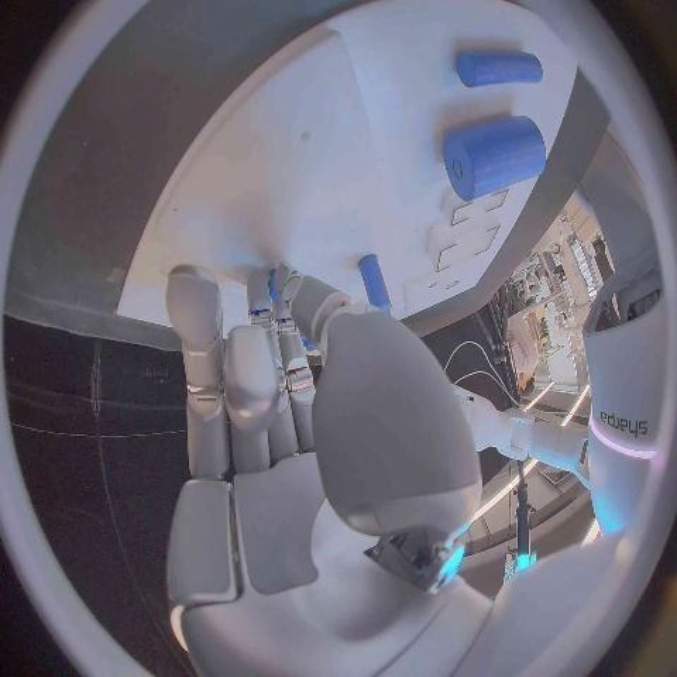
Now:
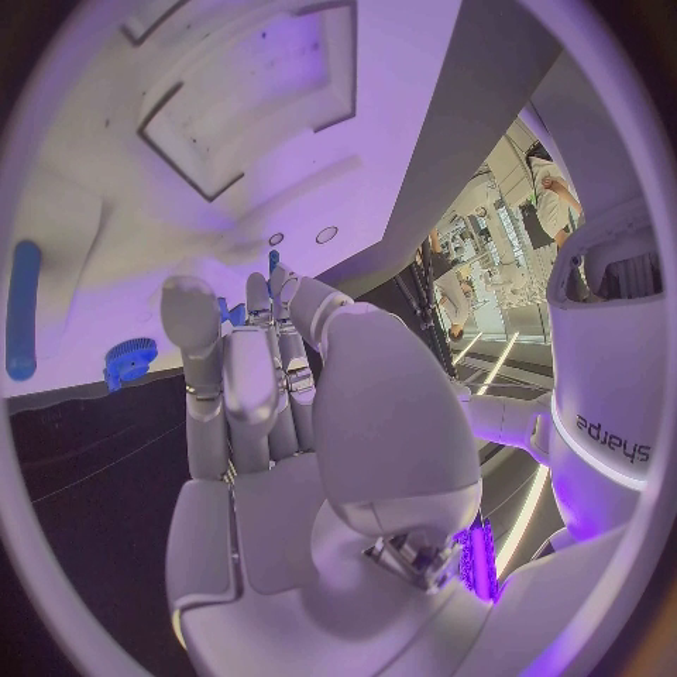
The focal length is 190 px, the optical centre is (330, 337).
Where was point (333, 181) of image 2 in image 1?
[464, 260]
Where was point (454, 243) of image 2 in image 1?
[529, 281]
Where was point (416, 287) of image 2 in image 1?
[492, 324]
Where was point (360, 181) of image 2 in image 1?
[474, 259]
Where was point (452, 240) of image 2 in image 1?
[526, 277]
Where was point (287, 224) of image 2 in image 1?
[439, 278]
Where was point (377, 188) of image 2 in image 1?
[480, 260]
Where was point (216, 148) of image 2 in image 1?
[448, 257]
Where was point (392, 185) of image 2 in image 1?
[488, 258]
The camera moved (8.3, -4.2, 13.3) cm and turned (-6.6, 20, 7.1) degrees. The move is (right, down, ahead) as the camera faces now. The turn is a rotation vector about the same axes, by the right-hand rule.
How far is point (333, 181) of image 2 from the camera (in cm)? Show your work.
Same point in image 1: (464, 260)
Lens distortion: too large to triangulate
Depth ≈ 11.0 cm
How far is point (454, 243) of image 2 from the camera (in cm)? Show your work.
Same point in image 1: (529, 281)
Lens distortion: too large to triangulate
Depth ≈ 303.0 cm
